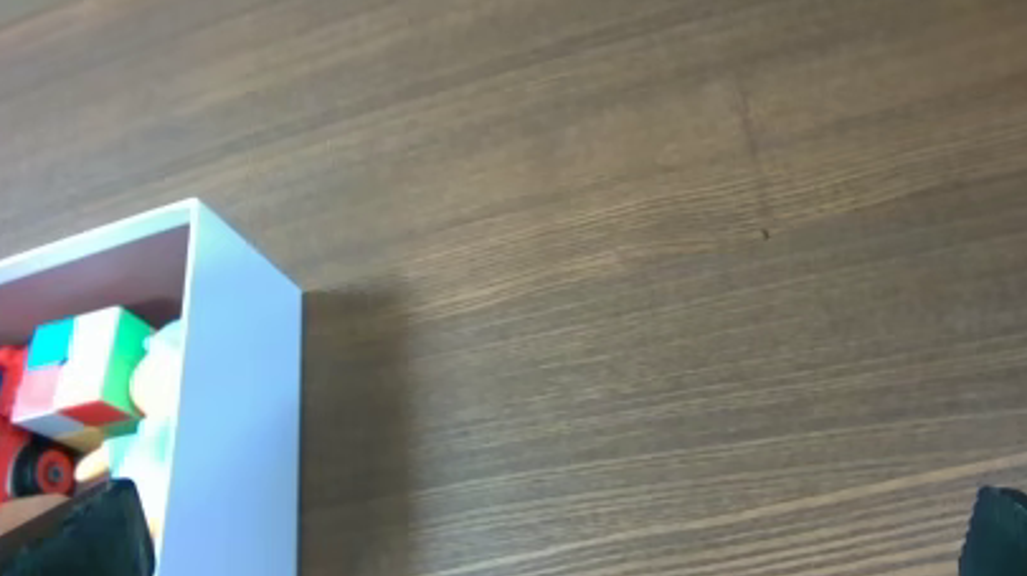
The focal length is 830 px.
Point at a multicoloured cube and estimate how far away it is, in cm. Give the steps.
Position in the image: (72, 404)
Opposite edges: (68, 443), (103, 311)
Apparent span = √((103 - 68)² + (443 - 311)²) = 137 px
Physical span ≈ 6.5 cm
Depth = focal length · physical span / apparent span = 830 · 6.5 / 137 = 39.4 cm
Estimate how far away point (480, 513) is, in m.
0.349
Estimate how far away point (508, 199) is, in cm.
43.8
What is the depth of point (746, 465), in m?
0.330
